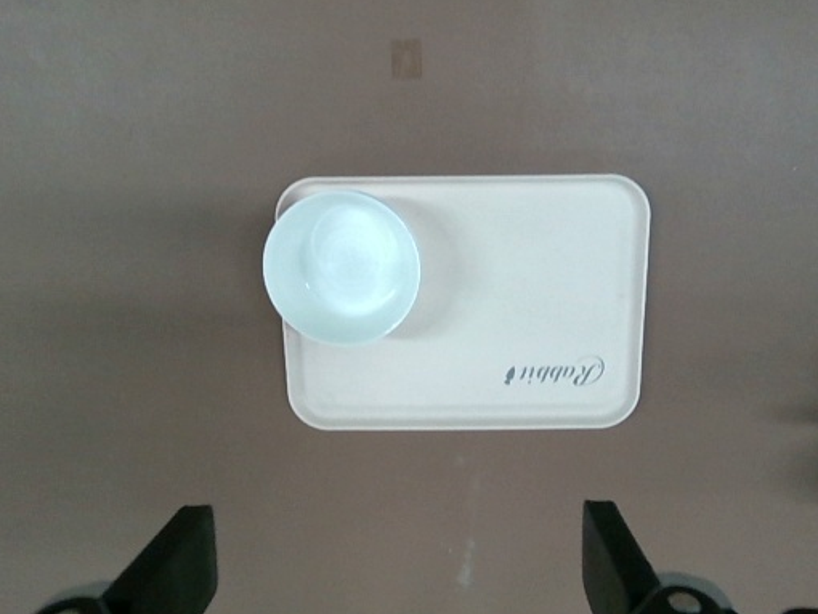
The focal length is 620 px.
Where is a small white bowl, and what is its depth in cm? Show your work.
Pixel: (342, 271)
Opposite edges: (263, 267), (419, 267)
Apparent size = 419 - 263 = 156 px
Actual size ≈ 11.7 cm
Distance = focal length * actual size / apparent size = 620 * 11.7 / 156 = 46.5 cm
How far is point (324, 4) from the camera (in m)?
0.483
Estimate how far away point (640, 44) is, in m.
0.486
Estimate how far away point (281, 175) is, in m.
0.512
